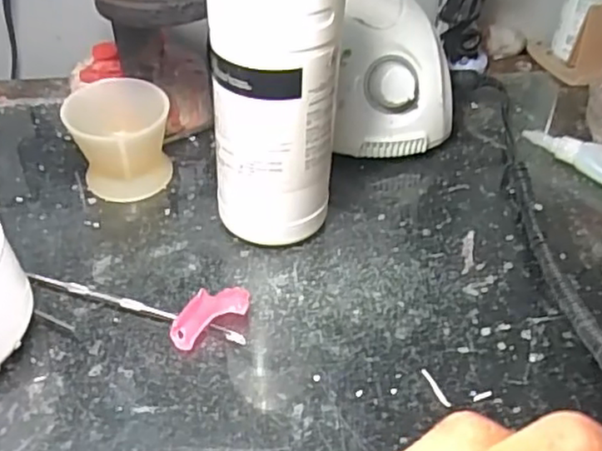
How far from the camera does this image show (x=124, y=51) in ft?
1.461

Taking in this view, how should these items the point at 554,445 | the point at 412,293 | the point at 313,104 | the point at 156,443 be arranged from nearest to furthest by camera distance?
the point at 554,445
the point at 156,443
the point at 313,104
the point at 412,293

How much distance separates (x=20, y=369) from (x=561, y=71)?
49.0cm

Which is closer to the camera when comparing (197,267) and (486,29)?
(197,267)

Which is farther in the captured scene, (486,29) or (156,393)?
(486,29)

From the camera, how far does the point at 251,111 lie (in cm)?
34.3

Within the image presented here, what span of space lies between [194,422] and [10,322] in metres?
0.099

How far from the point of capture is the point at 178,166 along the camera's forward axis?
45.7cm

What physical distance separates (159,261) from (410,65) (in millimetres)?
210

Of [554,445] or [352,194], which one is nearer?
[554,445]

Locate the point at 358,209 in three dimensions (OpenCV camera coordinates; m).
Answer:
(0.038, -0.011, 0.432)

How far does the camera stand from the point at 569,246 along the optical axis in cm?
41.3

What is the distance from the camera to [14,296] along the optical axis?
323 mm

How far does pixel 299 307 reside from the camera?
0.367m

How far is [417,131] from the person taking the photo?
1.487 feet

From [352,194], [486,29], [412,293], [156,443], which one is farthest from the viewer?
[486,29]

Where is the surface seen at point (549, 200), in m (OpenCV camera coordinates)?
(0.169, -0.017, 0.445)

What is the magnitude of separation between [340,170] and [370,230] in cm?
6.0

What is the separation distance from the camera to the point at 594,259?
0.405 m

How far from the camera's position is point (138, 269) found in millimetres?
384

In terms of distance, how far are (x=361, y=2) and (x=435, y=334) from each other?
0.256 metres

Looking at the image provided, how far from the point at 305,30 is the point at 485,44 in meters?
0.333

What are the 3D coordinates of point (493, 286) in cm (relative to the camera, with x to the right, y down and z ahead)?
(11.2, 3.6, 38.4)
